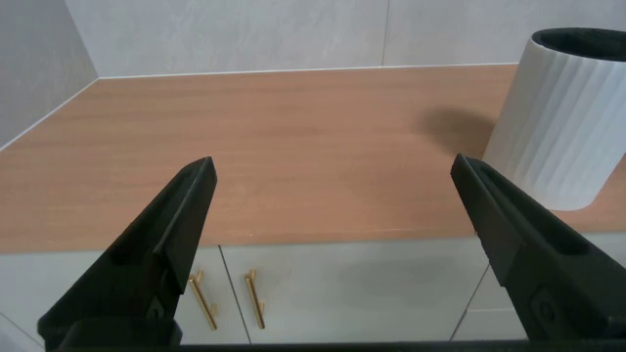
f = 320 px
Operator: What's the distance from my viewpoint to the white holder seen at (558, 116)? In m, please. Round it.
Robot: The camera is 0.36m from the white holder seen at (558, 116).
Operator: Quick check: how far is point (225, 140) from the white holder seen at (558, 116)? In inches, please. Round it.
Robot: Close to 20in.
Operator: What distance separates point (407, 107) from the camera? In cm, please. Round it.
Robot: That's 68cm.
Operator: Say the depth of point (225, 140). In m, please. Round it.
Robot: I'd say 0.58m.
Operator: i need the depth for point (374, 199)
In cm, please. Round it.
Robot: The camera is 45cm from point (374, 199).
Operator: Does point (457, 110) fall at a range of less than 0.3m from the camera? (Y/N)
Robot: N
